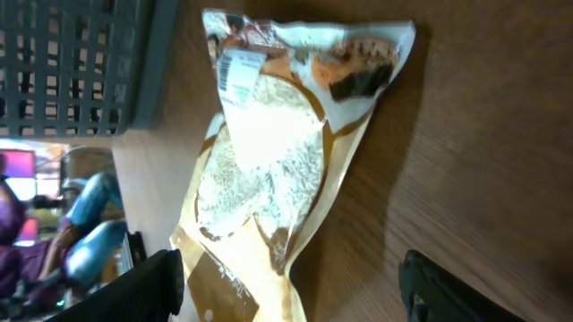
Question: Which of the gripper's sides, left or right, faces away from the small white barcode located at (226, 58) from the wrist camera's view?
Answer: Right

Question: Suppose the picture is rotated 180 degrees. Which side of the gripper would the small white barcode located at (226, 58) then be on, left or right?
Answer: Right

